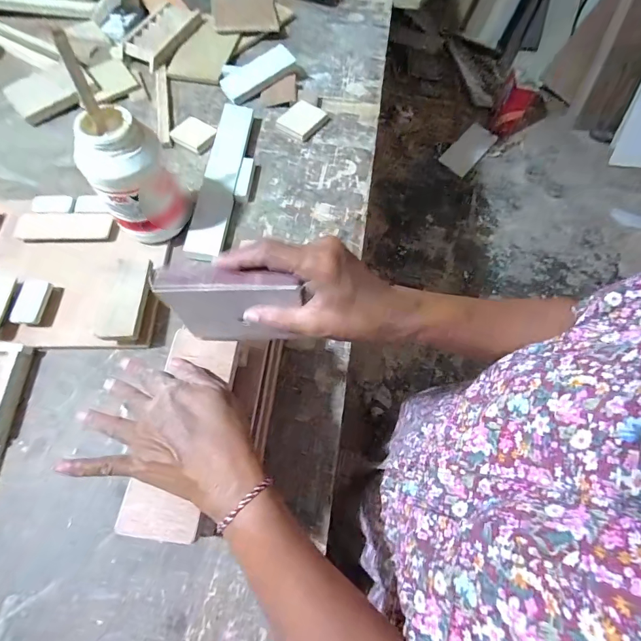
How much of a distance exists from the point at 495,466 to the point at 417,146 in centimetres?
222.0

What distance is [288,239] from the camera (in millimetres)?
569

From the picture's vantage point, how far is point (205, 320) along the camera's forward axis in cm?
29.1

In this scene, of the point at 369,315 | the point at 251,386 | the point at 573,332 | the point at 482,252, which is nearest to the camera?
the point at 369,315

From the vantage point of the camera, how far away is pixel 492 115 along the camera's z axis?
2.277m

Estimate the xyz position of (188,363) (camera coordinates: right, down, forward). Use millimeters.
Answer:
(-111, 36, 306)

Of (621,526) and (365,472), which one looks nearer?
(621,526)

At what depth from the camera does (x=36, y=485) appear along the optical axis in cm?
40.6

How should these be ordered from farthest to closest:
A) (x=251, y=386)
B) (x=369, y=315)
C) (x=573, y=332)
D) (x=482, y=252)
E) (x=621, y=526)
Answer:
(x=482, y=252) → (x=251, y=386) → (x=573, y=332) → (x=369, y=315) → (x=621, y=526)

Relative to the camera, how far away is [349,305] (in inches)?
9.69

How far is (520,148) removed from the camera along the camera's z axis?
2.001 metres

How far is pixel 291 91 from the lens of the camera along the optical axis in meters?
0.702

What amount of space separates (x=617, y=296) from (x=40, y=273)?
0.664 meters

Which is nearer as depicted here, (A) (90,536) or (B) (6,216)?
(A) (90,536)

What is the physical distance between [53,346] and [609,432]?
1.882 ft

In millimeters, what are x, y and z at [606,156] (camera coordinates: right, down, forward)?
(1623, -931, 2081)

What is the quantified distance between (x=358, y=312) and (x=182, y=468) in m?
0.161

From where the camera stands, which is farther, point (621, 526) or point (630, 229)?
point (630, 229)

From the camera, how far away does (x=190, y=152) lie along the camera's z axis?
638mm

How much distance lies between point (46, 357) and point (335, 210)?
45.6 cm

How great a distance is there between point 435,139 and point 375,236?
825 millimetres

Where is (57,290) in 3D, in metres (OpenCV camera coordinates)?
(-0.362, -0.042, 0.504)

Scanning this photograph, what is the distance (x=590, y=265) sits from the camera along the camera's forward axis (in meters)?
1.688
